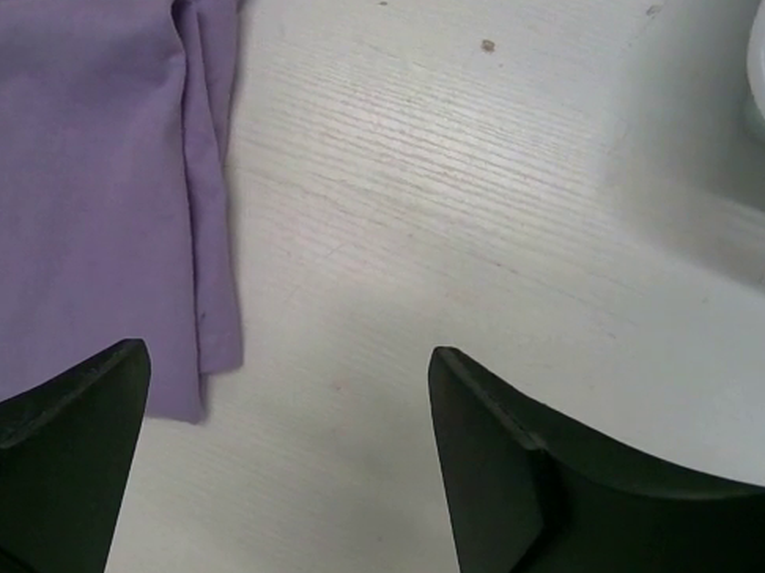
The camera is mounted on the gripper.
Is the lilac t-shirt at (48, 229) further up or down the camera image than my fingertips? up
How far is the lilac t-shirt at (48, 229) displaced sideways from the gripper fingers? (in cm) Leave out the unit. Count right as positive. -14.0
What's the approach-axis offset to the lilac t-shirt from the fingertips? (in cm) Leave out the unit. 15.8
